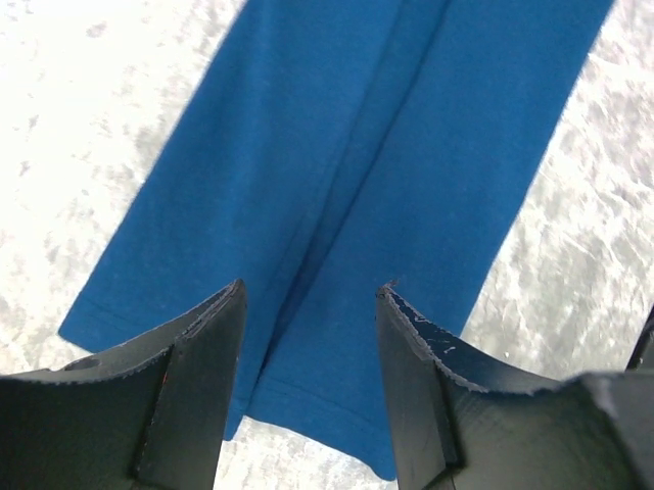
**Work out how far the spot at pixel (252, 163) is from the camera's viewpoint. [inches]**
9.5 in

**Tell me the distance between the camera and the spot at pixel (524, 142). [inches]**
10.0 in

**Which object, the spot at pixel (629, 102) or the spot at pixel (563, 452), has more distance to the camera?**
The spot at pixel (629, 102)

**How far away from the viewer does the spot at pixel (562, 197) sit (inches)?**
10.3 in

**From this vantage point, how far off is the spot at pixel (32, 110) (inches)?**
9.3 in

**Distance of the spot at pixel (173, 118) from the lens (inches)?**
9.6 in

